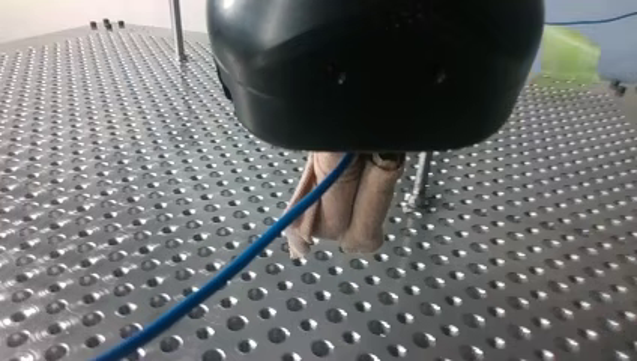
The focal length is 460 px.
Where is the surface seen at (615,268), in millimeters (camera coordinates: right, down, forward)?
(163, 41, 256)

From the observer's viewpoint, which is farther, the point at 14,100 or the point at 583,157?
the point at 14,100

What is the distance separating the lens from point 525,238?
0.274 m

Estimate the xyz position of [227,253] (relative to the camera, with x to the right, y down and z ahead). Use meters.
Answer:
(-0.053, 0.032, 0.250)

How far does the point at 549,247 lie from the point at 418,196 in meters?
0.082

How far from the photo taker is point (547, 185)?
1.088 ft

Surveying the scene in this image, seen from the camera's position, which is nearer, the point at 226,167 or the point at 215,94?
the point at 226,167

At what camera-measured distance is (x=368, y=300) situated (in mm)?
222

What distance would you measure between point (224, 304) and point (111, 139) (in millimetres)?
217

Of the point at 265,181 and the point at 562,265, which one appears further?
the point at 265,181

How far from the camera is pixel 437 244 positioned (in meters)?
0.264

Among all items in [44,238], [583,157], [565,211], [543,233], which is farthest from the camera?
[583,157]

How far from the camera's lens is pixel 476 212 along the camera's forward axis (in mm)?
301

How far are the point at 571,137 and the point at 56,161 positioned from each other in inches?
16.78

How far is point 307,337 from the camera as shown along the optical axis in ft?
0.658

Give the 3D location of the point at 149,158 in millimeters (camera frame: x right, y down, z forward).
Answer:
(-131, -27, 344)

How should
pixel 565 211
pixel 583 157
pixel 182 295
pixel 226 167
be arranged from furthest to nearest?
1. pixel 583 157
2. pixel 226 167
3. pixel 565 211
4. pixel 182 295

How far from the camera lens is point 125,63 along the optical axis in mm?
560

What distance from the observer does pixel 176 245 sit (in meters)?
0.258

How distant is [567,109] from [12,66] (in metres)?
0.620

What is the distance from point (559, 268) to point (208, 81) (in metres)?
0.405

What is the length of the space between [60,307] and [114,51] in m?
0.493

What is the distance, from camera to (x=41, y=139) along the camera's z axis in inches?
14.35
